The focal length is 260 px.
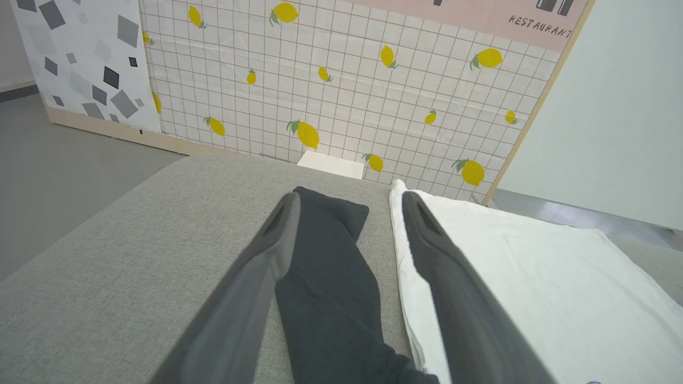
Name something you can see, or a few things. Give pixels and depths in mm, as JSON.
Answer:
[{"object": "straight sleeve", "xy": [325, 271], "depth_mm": 262}]

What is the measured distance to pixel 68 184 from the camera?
0.846 metres

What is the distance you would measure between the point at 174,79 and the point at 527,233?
3.601 feet

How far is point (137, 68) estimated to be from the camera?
2.974 feet

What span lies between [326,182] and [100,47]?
1059mm

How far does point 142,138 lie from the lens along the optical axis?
106.7 cm

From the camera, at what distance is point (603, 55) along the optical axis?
0.819 m

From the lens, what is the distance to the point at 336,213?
34.4 centimetres

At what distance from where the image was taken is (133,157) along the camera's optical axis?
1.029 m

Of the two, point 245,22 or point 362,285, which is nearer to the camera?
point 362,285

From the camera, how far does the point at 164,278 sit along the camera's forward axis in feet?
0.758

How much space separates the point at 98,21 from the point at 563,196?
74.19 inches

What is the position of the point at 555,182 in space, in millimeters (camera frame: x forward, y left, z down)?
(1067, -899, 2)

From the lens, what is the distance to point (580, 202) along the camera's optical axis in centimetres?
109.4

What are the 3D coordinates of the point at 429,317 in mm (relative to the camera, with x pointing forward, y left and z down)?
(232, -81, 121)

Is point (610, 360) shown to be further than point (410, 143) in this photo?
No

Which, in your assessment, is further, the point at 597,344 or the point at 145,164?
the point at 145,164

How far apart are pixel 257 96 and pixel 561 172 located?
1.218 metres
